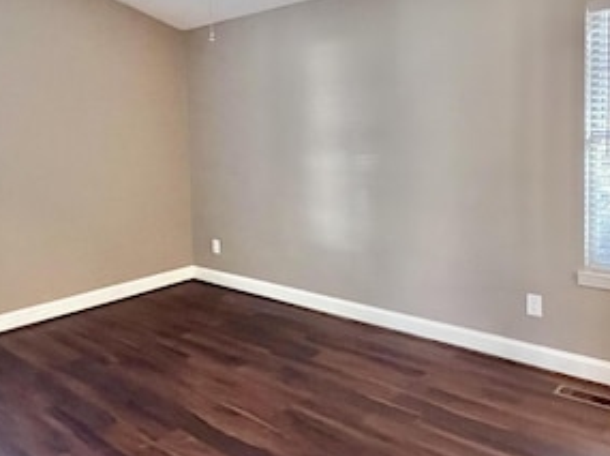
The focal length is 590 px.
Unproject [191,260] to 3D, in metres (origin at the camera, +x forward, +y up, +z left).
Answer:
(5.69, -0.28, 1.13)

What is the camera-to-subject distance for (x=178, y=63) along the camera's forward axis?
528 cm

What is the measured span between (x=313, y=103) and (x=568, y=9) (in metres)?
1.88

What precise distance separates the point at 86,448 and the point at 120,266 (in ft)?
7.95

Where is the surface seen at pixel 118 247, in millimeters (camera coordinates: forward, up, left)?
(5002, -144, 1633)

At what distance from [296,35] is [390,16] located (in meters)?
0.85

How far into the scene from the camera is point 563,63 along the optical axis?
329cm

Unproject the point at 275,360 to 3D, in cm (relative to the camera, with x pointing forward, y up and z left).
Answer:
(380, -81, 21)

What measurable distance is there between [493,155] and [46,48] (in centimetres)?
334

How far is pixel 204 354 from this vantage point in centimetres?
390

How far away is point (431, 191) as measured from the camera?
3.97m

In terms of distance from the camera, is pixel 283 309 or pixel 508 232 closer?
pixel 508 232

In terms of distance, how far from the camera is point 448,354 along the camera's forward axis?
389 cm

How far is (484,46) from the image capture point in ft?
11.6

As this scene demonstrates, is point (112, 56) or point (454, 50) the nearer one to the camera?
point (454, 50)

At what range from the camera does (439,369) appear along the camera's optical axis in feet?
12.0

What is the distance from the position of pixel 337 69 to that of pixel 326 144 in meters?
0.57

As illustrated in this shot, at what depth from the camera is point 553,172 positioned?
3.43 meters

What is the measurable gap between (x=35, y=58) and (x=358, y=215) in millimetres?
2725

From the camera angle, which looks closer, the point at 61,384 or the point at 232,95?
the point at 61,384

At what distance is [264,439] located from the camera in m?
2.88
